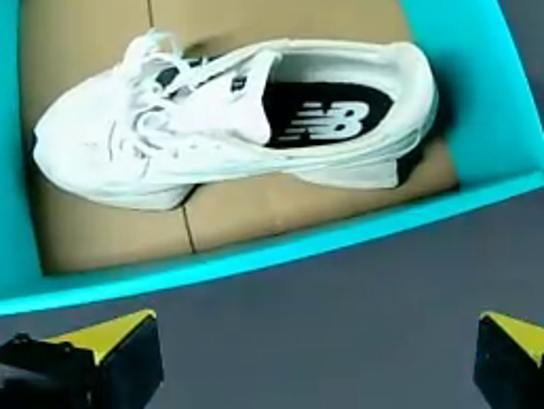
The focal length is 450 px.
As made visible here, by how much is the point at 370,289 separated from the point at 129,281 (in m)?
0.19

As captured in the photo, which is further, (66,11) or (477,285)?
(66,11)

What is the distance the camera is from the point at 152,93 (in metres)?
0.26

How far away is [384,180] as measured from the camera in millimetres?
315

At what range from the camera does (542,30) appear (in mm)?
321

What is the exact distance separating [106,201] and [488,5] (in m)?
0.28

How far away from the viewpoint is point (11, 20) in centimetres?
35.1

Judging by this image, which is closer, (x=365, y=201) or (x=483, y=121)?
(x=483, y=121)

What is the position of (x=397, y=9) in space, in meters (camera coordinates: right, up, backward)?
(0.102, 0.160, -0.329)

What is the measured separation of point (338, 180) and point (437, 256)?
3.97 inches

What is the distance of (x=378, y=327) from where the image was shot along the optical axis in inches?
13.06

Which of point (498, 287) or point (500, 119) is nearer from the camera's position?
point (500, 119)

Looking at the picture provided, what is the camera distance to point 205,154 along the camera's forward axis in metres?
0.23

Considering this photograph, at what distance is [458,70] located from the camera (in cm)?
26.0

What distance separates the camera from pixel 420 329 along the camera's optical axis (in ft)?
1.08

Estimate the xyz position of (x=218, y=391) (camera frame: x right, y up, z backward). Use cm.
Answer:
(-4.7, -15.4, -34.3)

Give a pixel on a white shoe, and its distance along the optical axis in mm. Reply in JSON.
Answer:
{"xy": [239, 119], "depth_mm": 223}

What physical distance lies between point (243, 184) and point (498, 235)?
208 mm
